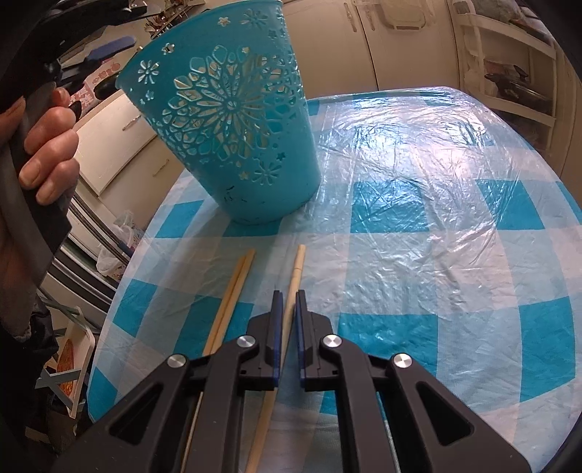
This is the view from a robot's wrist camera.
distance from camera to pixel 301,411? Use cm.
8.9 centimeters.
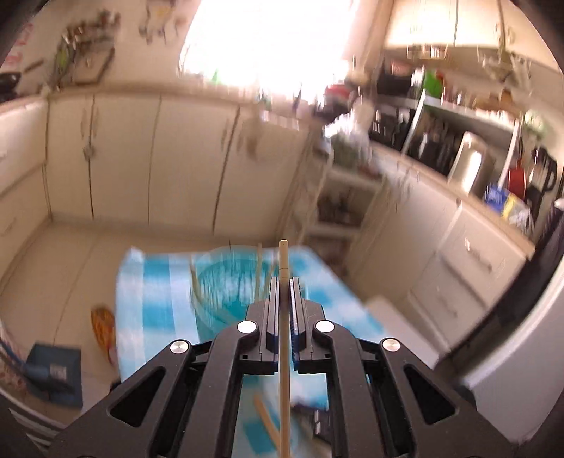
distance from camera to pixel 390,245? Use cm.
95.0 centimeters.
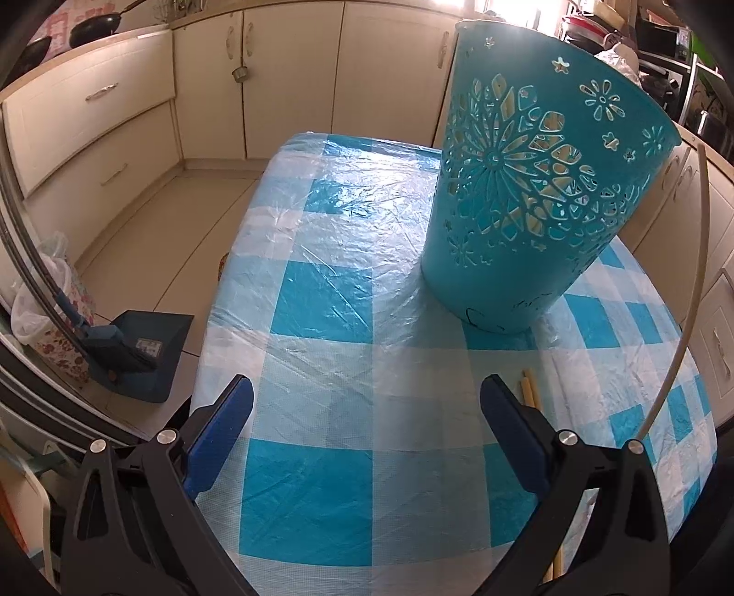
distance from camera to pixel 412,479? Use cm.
10.5 centimeters.
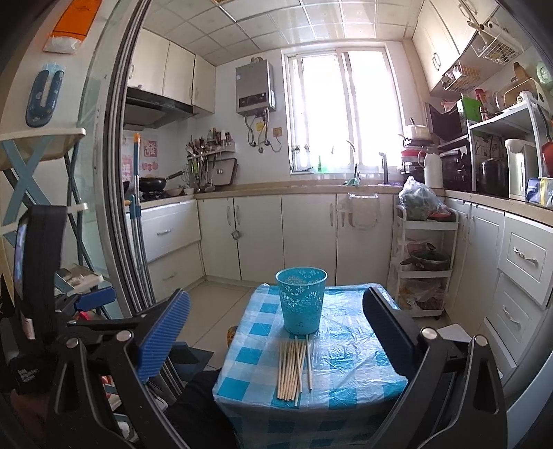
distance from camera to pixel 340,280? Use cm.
138.9 centimeters.
